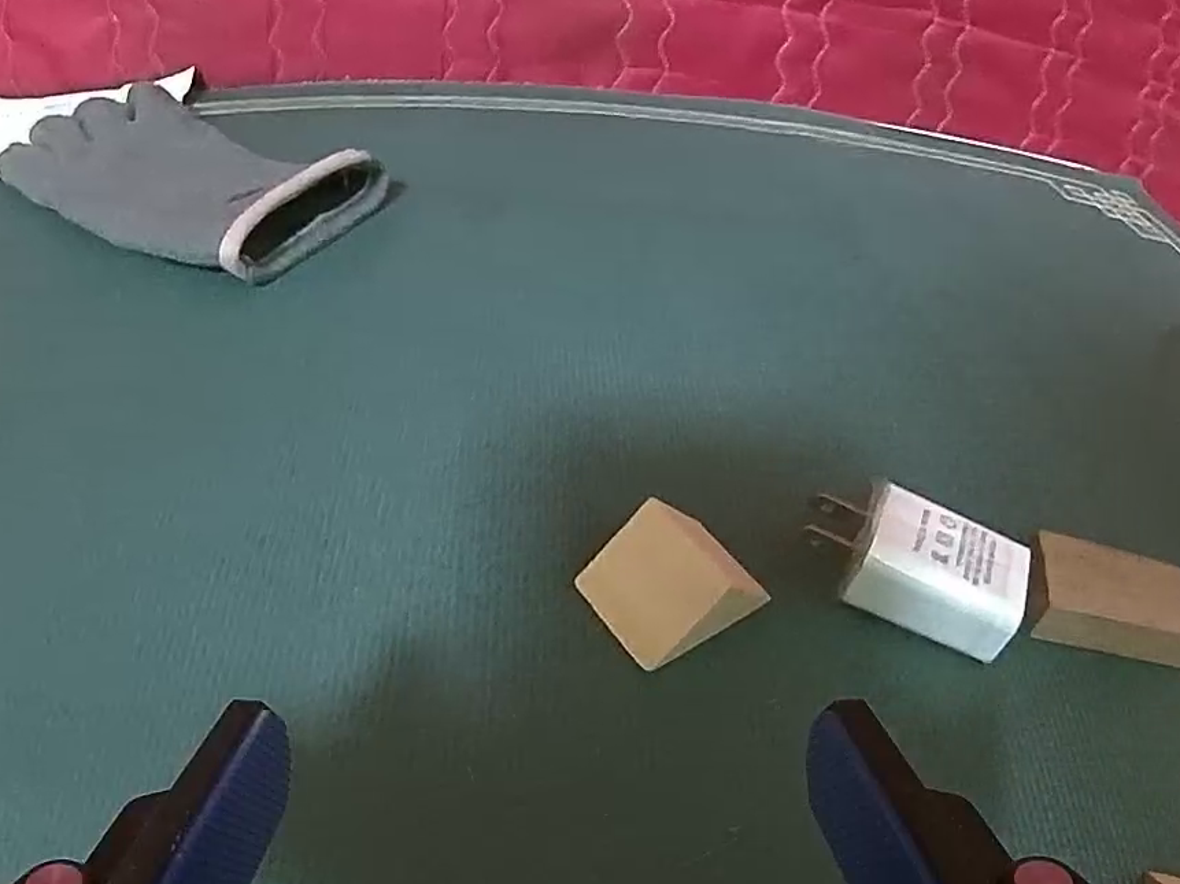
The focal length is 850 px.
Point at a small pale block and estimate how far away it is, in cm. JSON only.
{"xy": [666, 587], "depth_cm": 18.6}
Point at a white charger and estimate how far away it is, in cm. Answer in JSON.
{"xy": [940, 574], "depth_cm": 18.2}
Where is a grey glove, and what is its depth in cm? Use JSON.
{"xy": [148, 178], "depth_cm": 30.0}
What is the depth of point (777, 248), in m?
0.33
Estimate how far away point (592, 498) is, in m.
0.22
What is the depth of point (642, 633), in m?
0.19
